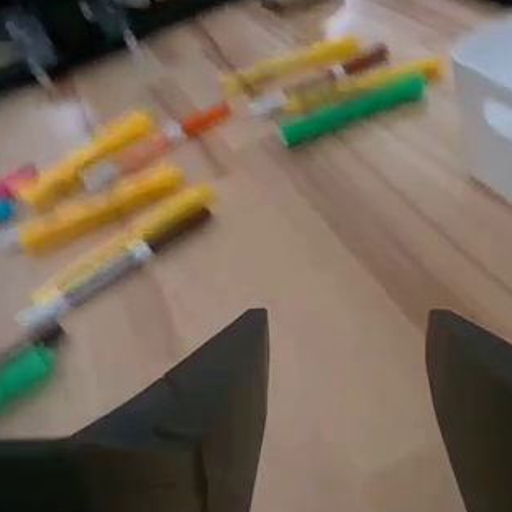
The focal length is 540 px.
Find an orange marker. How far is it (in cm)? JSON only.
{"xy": [130, 161], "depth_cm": 43.6}
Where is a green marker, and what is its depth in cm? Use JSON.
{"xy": [402, 91], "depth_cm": 41.1}
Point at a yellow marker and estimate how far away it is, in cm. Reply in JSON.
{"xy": [337, 48], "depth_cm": 49.6}
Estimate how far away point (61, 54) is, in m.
0.61
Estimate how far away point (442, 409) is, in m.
0.10
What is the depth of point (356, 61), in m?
0.47
